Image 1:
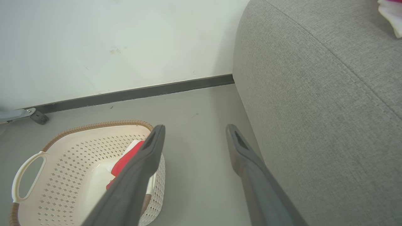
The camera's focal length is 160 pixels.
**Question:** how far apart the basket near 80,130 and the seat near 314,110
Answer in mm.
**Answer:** 479 mm

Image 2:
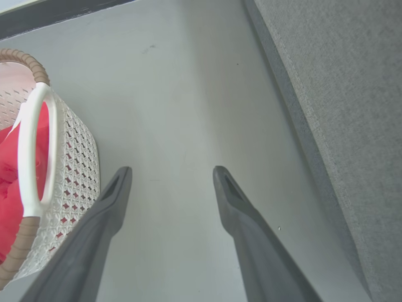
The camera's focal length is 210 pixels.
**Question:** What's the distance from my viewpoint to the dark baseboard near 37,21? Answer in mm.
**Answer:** 390 mm

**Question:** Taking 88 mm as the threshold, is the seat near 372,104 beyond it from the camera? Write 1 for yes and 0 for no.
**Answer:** 1

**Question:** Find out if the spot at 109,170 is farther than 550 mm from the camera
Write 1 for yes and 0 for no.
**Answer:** 0

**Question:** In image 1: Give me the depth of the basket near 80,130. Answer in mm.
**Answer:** 373 mm

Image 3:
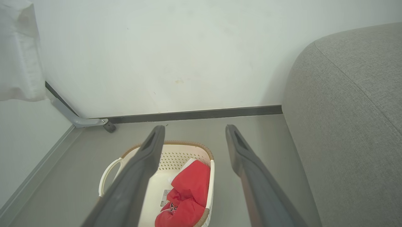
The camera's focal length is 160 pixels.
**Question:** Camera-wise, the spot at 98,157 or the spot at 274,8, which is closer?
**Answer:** the spot at 274,8

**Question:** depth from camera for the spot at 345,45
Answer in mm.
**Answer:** 292 mm

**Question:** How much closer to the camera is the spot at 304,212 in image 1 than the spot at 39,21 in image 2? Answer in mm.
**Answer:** 201 mm

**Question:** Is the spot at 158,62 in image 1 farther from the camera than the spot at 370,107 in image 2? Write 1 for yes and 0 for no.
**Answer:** 1

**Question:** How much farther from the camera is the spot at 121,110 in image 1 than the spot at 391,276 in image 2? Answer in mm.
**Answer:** 484 mm

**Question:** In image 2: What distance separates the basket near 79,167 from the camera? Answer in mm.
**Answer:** 208 mm

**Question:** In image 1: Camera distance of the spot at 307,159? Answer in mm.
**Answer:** 175 mm

